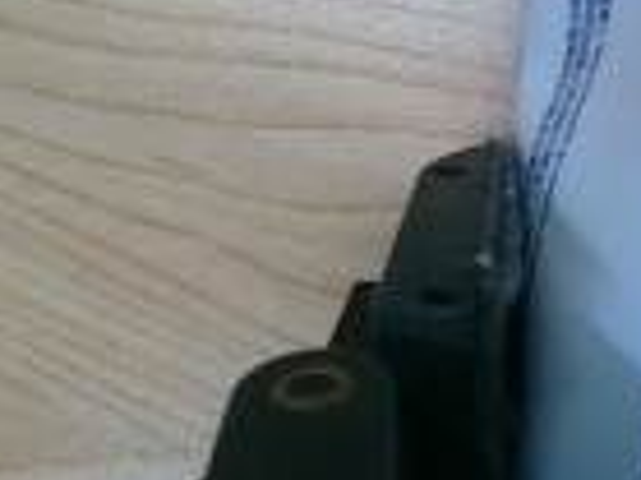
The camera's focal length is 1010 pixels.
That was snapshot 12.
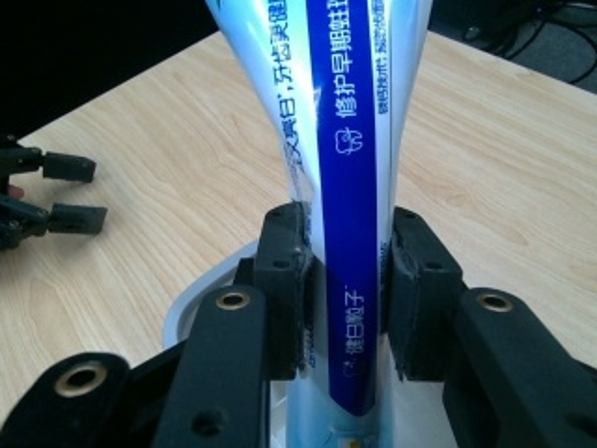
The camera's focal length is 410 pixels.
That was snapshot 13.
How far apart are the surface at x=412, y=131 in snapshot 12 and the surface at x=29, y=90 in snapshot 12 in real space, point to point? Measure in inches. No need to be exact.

approx. 2 in

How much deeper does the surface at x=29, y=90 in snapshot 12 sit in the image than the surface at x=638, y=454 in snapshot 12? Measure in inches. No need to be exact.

approx. 2 in

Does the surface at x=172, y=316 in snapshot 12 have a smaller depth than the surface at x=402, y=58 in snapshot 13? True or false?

false

